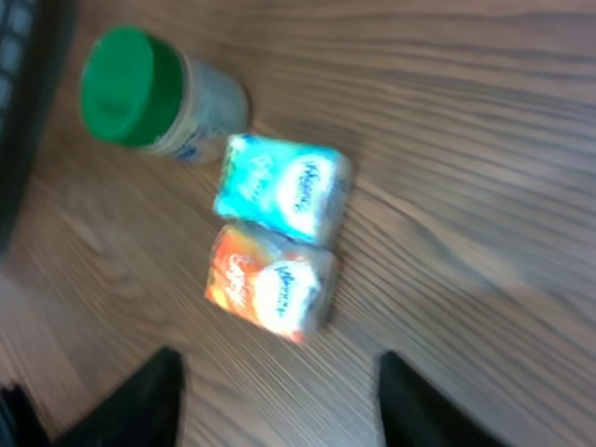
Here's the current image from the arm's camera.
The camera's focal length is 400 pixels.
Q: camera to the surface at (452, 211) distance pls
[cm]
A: 20.2 cm
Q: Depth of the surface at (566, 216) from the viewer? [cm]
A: 17.7 cm
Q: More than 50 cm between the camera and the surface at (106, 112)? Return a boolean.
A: false
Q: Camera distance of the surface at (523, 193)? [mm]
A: 186 mm
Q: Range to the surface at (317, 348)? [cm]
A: 23.7 cm
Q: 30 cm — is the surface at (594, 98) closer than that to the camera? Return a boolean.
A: true
